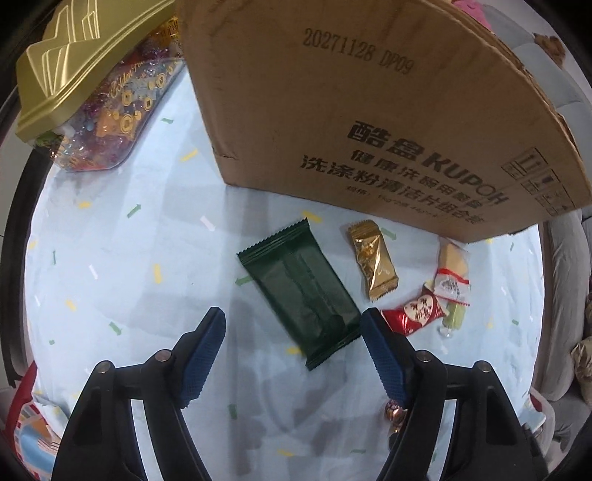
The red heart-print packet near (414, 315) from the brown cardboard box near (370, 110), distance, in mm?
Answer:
It's about 136 millimetres.
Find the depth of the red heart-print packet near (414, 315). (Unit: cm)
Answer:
Roughly 14.3 centimetres from the viewpoint.
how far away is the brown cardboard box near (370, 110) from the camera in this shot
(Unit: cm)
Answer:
That's 6.8 centimetres.
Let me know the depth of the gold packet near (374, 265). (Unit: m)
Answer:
Close to 0.156 metres.
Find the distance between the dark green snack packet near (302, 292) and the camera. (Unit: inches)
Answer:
Estimated at 5.8 inches.
